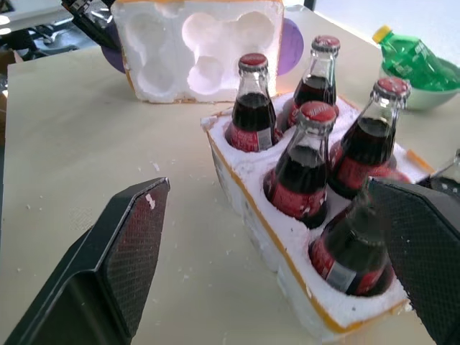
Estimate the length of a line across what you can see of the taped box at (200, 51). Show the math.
Physical size: about 24.8 cm
Edges: (123, 51), (279, 51)
Size in pixels = 279 - 123 = 156 px
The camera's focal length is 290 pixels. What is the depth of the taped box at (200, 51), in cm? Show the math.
Distance = focal length * physical size / size in pixels = 290 * 24.8 / 156 = 46.1 cm
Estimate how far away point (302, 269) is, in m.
0.200
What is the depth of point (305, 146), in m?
0.212
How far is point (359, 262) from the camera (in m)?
0.173
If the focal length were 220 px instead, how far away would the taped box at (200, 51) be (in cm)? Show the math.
Distance = focal length * physical size / size in pixels = 220 * 24.8 / 156 = 35.0 cm
